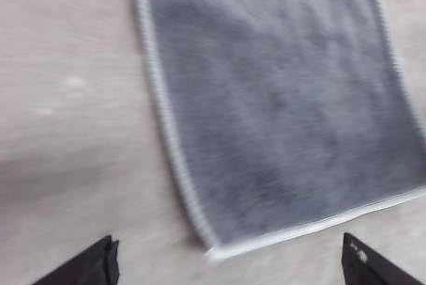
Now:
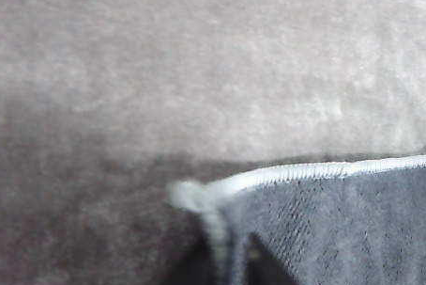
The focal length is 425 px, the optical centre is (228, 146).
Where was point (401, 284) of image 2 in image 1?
out of view
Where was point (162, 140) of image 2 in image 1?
out of view
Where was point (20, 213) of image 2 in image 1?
out of view
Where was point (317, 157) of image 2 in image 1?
out of view
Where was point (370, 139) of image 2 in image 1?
out of view
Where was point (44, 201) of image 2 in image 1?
out of view
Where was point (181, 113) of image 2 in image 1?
out of view
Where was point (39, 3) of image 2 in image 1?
out of view
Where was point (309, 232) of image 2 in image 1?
out of view
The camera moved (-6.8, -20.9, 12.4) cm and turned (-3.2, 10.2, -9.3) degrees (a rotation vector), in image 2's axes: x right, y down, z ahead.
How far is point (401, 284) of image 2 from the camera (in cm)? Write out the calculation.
Match in image 1: out of view, so can't triangulate
Estimated depth ≈ 21.9 cm
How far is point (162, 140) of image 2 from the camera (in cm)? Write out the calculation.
Match in image 1: out of view, so can't triangulate
Estimated depth ≈ 13.0 cm
